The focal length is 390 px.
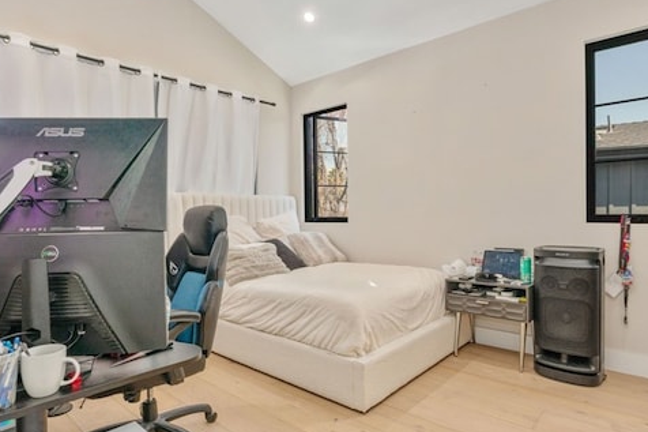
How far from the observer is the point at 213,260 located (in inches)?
75.7

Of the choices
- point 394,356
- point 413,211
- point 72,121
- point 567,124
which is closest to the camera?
point 72,121

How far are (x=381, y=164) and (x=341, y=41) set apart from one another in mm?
1274

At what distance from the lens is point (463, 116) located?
11.0 ft

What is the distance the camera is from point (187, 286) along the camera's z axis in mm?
2058

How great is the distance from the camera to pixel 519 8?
3023 millimetres

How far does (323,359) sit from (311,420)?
33 cm

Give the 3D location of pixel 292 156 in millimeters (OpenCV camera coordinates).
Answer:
(-386, -734, 4769)

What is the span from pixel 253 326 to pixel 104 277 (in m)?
1.96

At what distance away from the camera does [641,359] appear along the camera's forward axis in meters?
2.63

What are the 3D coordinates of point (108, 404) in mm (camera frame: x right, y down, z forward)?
(-1268, 1105, 2341)

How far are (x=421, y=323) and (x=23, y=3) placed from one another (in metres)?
3.67

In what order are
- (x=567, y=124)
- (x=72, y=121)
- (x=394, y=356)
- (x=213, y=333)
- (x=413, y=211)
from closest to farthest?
(x=72, y=121) < (x=213, y=333) < (x=394, y=356) < (x=567, y=124) < (x=413, y=211)

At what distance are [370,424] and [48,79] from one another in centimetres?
320

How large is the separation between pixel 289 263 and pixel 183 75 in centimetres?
207

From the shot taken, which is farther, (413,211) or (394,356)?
(413,211)

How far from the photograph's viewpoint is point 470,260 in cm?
333

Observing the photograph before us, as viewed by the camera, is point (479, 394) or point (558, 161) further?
point (558, 161)

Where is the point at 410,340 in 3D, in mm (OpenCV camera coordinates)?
(559, 796, 2532)

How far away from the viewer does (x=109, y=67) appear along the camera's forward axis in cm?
316

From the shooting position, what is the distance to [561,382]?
2558 millimetres

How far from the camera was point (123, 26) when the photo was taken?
3.35 metres
